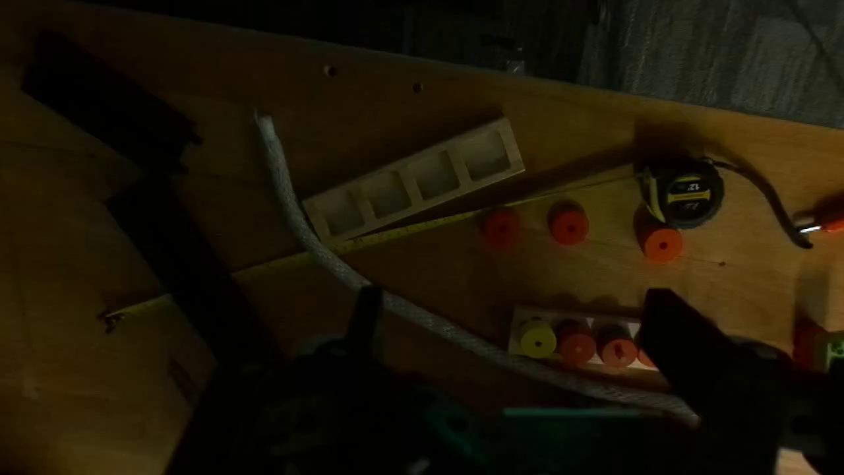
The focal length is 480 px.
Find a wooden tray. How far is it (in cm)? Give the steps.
Position in the image: (410, 181)
Opposite edges: (315, 227), (515, 143)
Size in the image = sqrt((515 - 315)^2 + (227 - 143)^2) = 217 px
Physical size ≈ 21.2 cm
Distance from the camera = focal length * physical size / size in the image = 480 * 21.2 / 217 = 46.9 cm
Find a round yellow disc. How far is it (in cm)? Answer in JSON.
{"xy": [537, 338], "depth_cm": 49.2}
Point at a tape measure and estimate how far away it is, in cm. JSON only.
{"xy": [689, 196], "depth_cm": 42.9}
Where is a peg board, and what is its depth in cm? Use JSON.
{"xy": [554, 316], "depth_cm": 50.7}
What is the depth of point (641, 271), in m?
0.494
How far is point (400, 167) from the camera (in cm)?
46.1
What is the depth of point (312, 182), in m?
0.484
